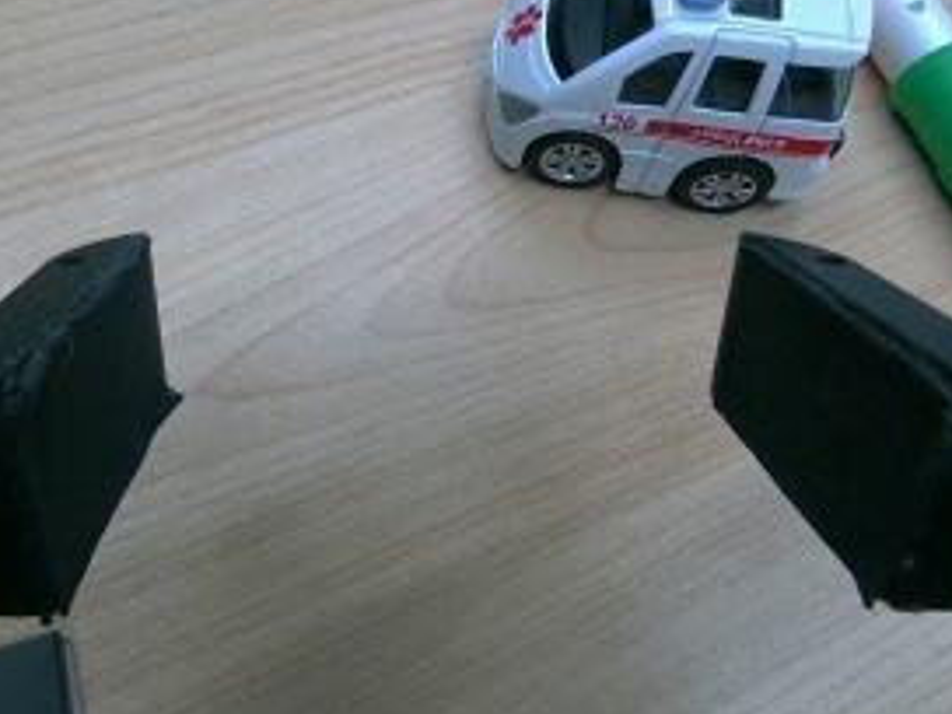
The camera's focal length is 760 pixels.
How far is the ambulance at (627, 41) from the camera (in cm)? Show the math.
Real span ≈ 6.1 cm
Endpoints: (503, 13), (848, 91)
Apparent span = √((848 − 503)² + (91 − 13)²) = 354 px
Depth = focal length × real span ÷ apparent span = 760 × 6.1 ÷ 354 = 13.1 cm
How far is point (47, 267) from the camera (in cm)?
9.0
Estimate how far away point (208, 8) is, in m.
0.17
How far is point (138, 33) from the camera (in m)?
0.16
